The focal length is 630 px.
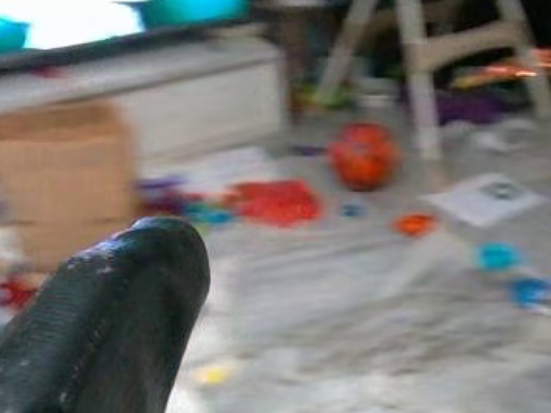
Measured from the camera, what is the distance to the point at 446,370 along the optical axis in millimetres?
1094

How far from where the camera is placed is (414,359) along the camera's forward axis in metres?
1.125

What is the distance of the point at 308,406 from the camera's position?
106.2cm

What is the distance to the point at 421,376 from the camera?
1090mm

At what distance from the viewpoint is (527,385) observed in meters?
1.041

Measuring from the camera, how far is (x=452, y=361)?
1110 mm
